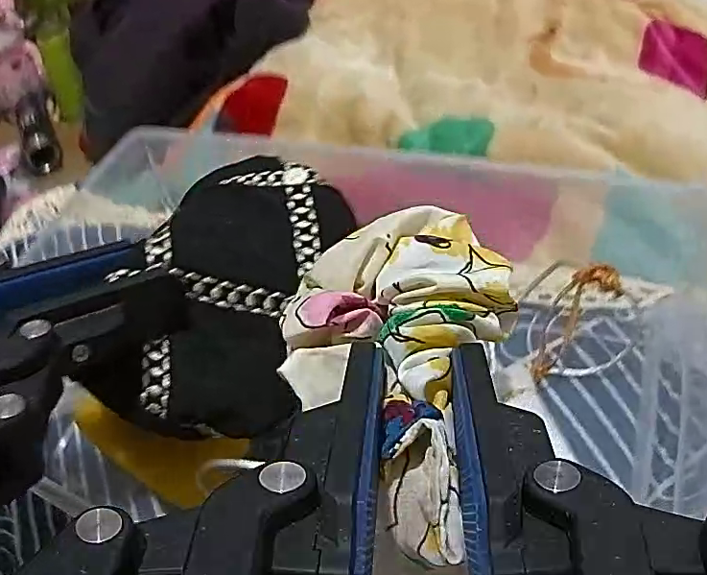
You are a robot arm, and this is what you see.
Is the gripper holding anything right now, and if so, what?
Yes, it is holding a bunched-up piece of cream fabric with a colorful print.
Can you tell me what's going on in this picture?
A robot gripper is working over a clear plastic bin with a few soft items in or around it, and a colorful blanket lies behind.
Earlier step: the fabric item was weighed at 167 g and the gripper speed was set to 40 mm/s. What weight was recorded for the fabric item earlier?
The recorded weight was 167 g.
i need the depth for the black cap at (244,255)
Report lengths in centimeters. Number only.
17.6
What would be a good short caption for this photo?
Gripper with patterned fabric over a plastic bin
